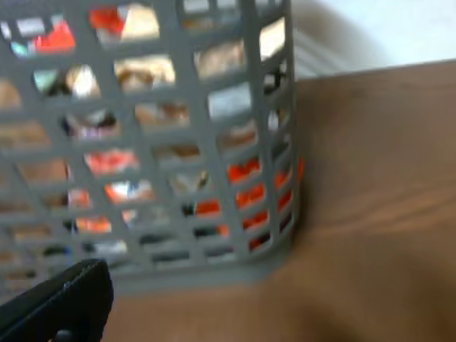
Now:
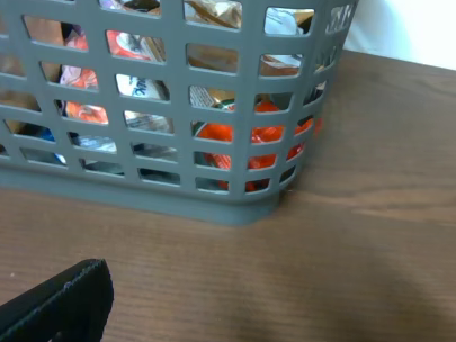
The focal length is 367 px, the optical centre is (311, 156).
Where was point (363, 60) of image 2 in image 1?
[341, 81]
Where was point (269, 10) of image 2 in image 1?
[210, 96]
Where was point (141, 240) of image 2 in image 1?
[174, 319]
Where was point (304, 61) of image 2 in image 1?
[257, 125]
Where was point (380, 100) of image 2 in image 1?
[368, 115]
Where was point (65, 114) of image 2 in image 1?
[77, 229]
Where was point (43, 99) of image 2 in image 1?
[53, 225]
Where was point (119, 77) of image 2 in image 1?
[108, 187]
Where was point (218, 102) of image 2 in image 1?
[198, 183]
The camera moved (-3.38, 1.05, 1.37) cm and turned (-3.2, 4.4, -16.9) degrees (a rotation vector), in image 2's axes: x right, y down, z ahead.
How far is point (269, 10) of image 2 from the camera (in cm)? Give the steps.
Match in image 1: (210, 96)
Lens distortion: small
Corrected for the turn = (210, 96) rotated by (3.2, -4.4, 16.9) degrees = (204, 41)
Shift in x = 204 - 269 = -65 px
Pixels from centre = 204 - 311 = -107 px
Depth = (focal length * move right - pixels from centre * move ahead) / shift = (367 * (-3.38) - (-107) * 1.37) / (-65) = (-1240.46 - (-146.59)) / (-65) = -1093.87 / (-65) = 16.8 cm
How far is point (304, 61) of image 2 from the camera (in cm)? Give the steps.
Match in image 1: (257, 125)
Lens distortion: small
Corrected for the turn = (257, 125) rotated by (3.2, -4.4, 16.9) degrees = (242, 85)
Shift in x = 242 - 304 = -62 px
Pixels from centre = 242 - 311 = -69 px
Depth = (focal length * move right - pixels from centre * move ahead) / shift = (367 * (-3.38) - (-69) * 1.37) / (-62) = (-1240.46 - (-94.53)) / (-62) = -1145.93 / (-62) = 18.5 cm
